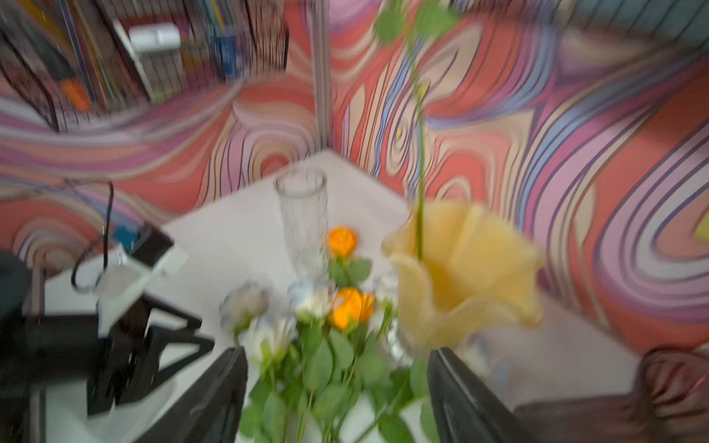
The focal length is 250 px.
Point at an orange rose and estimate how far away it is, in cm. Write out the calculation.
Position in the image: (343, 239)
Edges: (341, 256), (343, 227)
Size in pixels = sqrt((343 - 341)^2 + (256 - 227)^2) = 29 px
Physical size ≈ 5.4 cm
Depth = focal length * physical size / size in pixels = 250 * 5.4 / 29 = 46.6 cm
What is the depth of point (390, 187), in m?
0.718
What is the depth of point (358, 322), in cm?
38.8
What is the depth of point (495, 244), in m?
0.267
